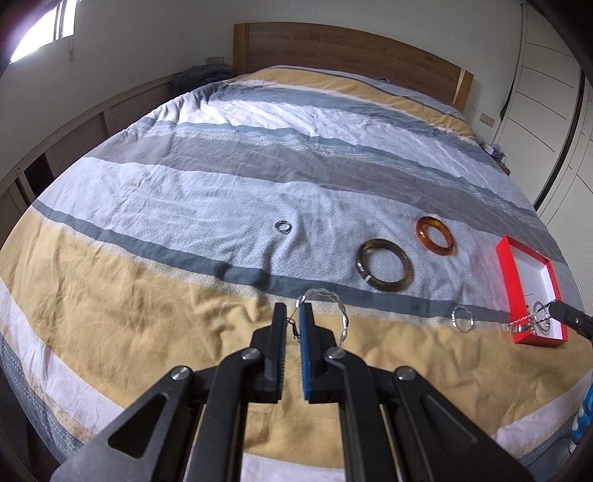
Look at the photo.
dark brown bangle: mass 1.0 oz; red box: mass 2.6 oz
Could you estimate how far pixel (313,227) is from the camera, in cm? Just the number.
30.0
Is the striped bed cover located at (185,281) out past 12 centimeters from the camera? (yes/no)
yes
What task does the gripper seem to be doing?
It seems to be picking up bangles and rings, perhaps to put them in a box.
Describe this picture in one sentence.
A black gripper reaches over a bed with a striped cover, where several rings and bangles lie near an open red box with a white inside.
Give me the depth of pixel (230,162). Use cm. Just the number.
40.2
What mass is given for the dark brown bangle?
The mass given for the dark brown bangle is 1.0 oz.
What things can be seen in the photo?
There is a bed with a wooden headboard and a striped cover, two brown bangles, several silver rings and hoops, a red and white box, a black gripper, and part of a window.
